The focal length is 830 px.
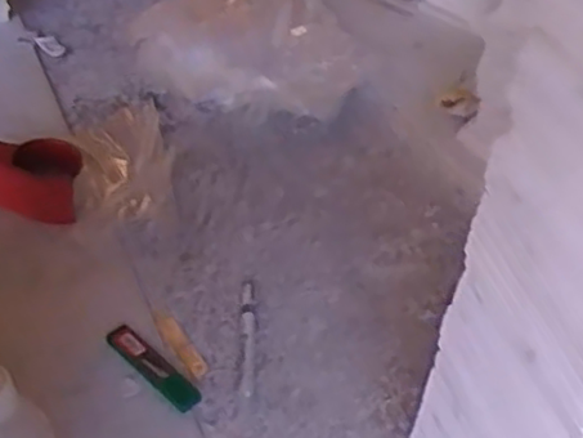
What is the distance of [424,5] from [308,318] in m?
0.770

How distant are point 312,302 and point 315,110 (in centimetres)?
35.5

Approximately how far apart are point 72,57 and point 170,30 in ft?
0.531

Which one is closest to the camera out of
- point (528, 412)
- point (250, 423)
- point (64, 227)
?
point (528, 412)

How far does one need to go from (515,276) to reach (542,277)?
2.9cm

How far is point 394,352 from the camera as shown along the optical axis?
2.701ft

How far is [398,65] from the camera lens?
1220 mm

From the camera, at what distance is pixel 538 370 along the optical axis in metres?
0.472

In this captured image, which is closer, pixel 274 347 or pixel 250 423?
pixel 250 423

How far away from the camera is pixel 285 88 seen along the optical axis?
1.140 meters

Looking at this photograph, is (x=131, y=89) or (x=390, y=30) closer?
(x=131, y=89)

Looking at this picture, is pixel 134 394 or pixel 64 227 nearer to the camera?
pixel 134 394

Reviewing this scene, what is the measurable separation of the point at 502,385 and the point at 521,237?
4.25 inches

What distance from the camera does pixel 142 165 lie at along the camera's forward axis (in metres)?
1.018

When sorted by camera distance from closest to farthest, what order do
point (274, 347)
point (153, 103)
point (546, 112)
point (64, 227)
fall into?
1. point (546, 112)
2. point (274, 347)
3. point (64, 227)
4. point (153, 103)

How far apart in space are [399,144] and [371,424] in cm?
45.7

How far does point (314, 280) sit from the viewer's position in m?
0.895

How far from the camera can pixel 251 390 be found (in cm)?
77.3

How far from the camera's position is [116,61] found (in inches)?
48.26

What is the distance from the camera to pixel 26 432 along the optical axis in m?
0.530

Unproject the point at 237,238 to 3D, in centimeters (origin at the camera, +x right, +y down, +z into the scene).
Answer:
(-6.3, 2.3, 95.6)

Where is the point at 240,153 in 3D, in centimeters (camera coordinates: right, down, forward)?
(-6.4, -8.1, 102.8)

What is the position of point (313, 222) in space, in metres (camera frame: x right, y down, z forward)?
(0.026, 0.004, 0.978)
